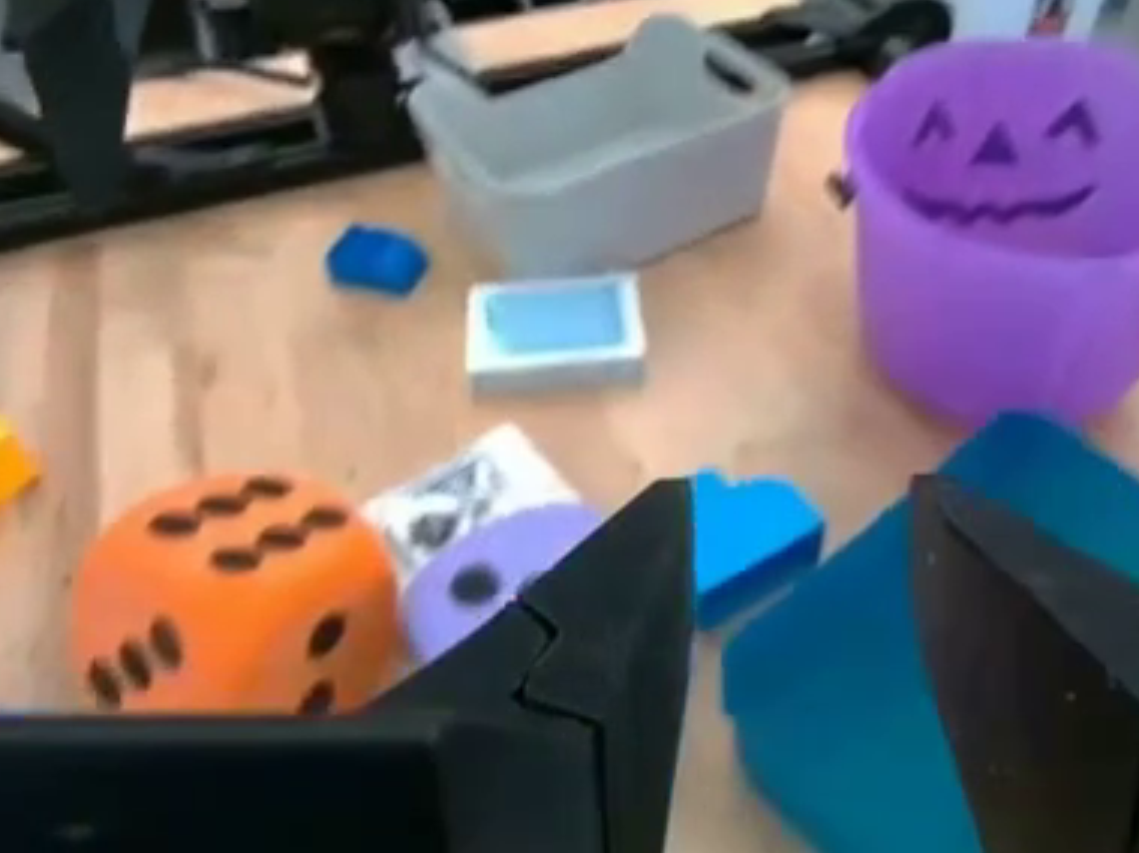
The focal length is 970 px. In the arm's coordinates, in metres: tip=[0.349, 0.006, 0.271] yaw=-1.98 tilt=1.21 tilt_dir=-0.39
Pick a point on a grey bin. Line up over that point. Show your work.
Grey bin: at (572, 187)
Where the gripper would land: below the picture
Offset right in the picture ≈ -0.086 m
Offset up in the picture ≈ 0.362 m
Picture right, in the arm's axes = (cos(yaw), sin(yaw)) = (cos(-1.98), sin(-1.98)) = (-0.398, -0.917)
Picture up, in the arm's axes = (-sin(yaw), cos(yaw)) = (0.917, -0.398)
Move = offset right × picture right + offset up × picture up = -0.086 × (-0.398, -0.917) + 0.362 × (0.917, -0.398) = (0.366, -0.065) m
Goal = tip + move = (0.349, 0.006) + (0.366, -0.065) = (0.715, -0.059) m
Length of the move = √(0.366² + (-0.065)²) = 0.372 m
Lined up to begin with (within 0.02 m)? 0.372 ≥ 0.02, so no
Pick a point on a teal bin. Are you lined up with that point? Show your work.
Teal bin: at (827, 692)
Where the gripper would land: below the picture
Offset right in the picture ≈ 0.027 m
Offset up in the picture ≈ 0.126 m
Picture right, in the arm's axes = (cos(yaw), sin(yaw)) = (cos(-1.98), sin(-1.98)) = (-0.398, -0.917)
Picture up, in the arm's axes = (-sin(yaw), cos(yaw)) = (0.917, -0.398)
Move = offset right × picture right + offset up × picture up = 0.027 × (-0.398, -0.917) + 0.126 × (0.917, -0.398) = (0.105, -0.075) m
Goal = tip + move = (0.349, 0.006) + (0.105, -0.075) = (0.454, -0.069) m
Length of the move = √(0.105² + (-0.075)²) = 0.129 m
Lined up (within 0.02 m)? 0.129 ≥ 0.02, so no
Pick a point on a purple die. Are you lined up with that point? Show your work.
Purple die: at (473, 578)
Where the gripper would land: below the picture
Offset right in the picture ≈ -0.096 m
Offset up in the picture ≈ 0.126 m
Picture right, in the arm's axes = (cos(yaw), sin(yaw)) = (cos(-1.98), sin(-1.98)) = (-0.398, -0.917)
Picture up, in the arm's axes = (-sin(yaw), cos(yaw)) = (0.917, -0.398)
Move = offset right × picture right + offset up × picture up = -0.096 × (-0.398, -0.917) + 0.126 × (0.917, -0.398) = (0.154, 0.038) m
Goal = tip + move = (0.349, 0.006) + (0.154, 0.038) = (0.503, 0.044) m
Length of the move = √(0.154² + 0.038²) = 0.159 m
Lined up (within 0.02 m)? 0.159 ≥ 0.02, so no
